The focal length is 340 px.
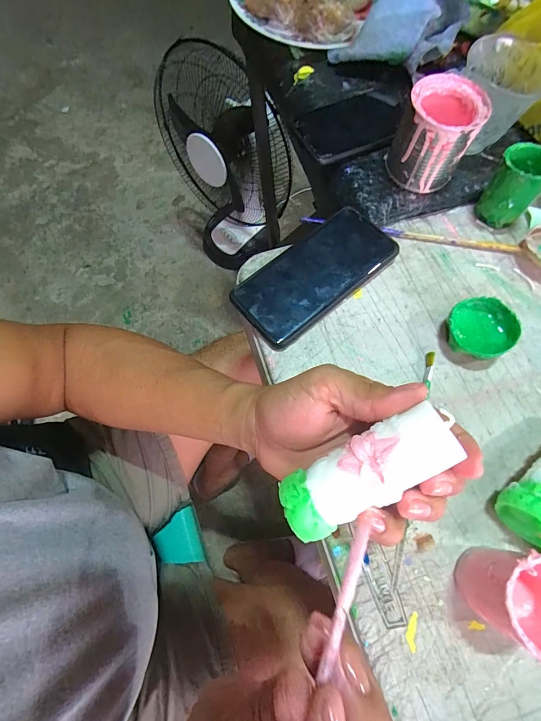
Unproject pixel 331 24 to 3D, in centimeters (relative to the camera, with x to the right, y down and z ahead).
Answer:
(7.5, -41.5, 41.7)

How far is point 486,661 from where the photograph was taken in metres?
0.224

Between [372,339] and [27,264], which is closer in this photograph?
[372,339]

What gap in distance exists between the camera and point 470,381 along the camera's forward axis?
29.5cm

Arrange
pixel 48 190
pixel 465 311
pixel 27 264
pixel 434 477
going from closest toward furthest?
1. pixel 434 477
2. pixel 465 311
3. pixel 27 264
4. pixel 48 190

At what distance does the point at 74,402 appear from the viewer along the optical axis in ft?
1.106

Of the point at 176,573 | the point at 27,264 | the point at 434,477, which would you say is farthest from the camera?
the point at 27,264

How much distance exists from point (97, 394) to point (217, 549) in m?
0.760

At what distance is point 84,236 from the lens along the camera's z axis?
1.319m

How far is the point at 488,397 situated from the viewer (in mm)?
290

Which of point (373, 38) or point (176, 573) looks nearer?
point (373, 38)

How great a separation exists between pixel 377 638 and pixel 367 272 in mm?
291

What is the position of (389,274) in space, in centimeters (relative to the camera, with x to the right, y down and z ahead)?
(11.9, -8.6, 33.7)

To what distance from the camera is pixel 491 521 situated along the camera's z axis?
256mm

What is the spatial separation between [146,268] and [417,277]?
1.117 meters

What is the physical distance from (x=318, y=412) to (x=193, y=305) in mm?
1062

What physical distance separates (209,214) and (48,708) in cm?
129.8

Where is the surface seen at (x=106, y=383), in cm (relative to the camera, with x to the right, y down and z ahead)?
(-15.3, 2.1, 31.5)

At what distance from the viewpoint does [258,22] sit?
440 millimetres

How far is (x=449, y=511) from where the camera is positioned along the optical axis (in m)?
0.256

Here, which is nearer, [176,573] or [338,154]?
[338,154]

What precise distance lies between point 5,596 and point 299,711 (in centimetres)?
19.1

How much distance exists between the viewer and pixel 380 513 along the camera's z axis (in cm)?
20.0
